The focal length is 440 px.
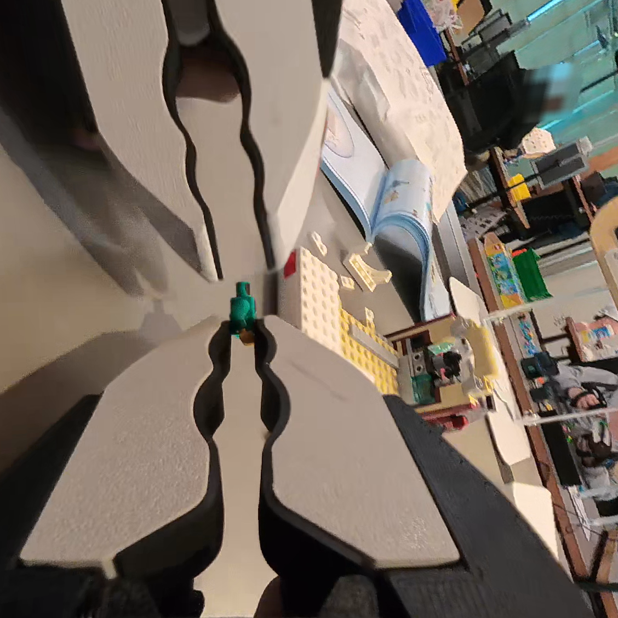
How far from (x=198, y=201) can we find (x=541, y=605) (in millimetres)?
121

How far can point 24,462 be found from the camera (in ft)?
0.230

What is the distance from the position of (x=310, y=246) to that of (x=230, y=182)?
7.3 centimetres

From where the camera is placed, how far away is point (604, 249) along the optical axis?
0.590 m

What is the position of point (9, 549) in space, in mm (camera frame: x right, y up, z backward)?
(-44, -35, -56)

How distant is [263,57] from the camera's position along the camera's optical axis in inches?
5.07

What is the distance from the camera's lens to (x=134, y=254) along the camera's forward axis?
0.169 metres

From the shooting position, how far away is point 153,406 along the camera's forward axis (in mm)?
87

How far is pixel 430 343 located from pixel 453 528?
9.27 inches

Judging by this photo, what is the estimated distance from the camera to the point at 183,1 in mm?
147

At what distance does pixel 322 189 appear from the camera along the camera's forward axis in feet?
1.143

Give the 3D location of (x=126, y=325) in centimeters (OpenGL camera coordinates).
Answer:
(-6.7, -0.6, -15.3)

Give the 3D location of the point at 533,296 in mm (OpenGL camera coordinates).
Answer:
(958, 40, -2125)

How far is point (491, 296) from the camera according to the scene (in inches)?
69.06

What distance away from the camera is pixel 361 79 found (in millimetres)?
464
